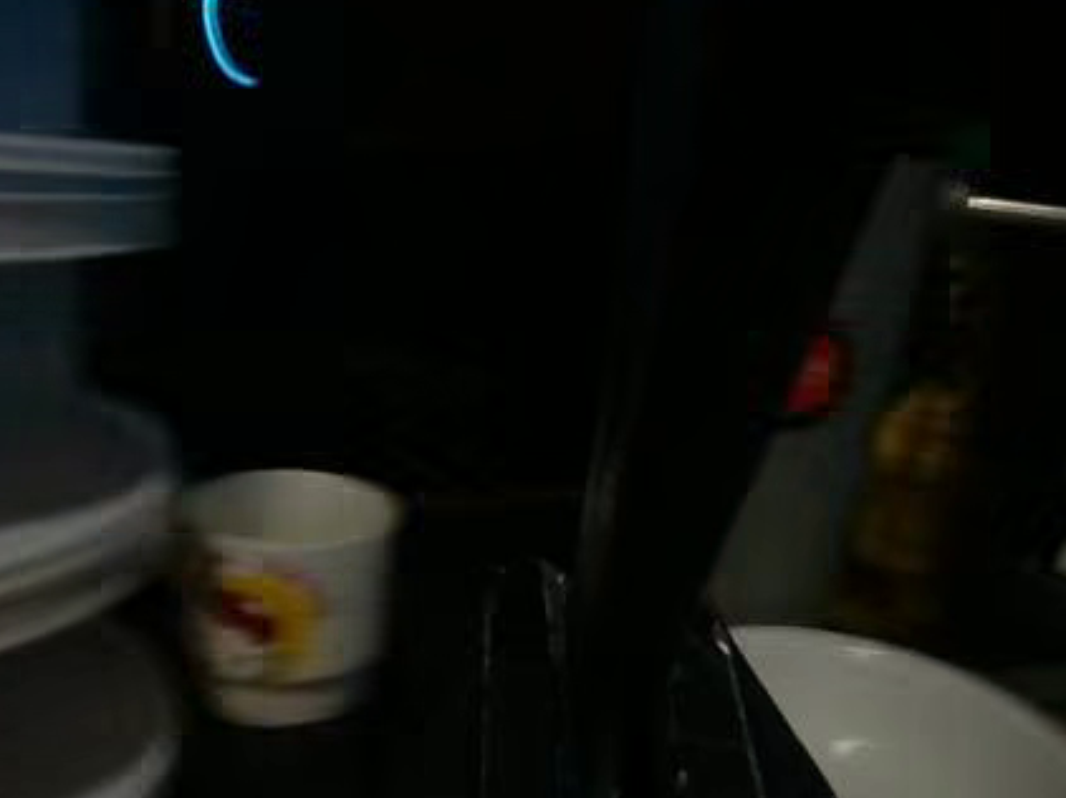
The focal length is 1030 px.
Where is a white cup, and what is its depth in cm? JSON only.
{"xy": [289, 546], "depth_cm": 38.8}
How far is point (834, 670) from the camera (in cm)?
42.7
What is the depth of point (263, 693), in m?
0.406
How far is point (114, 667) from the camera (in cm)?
39.2
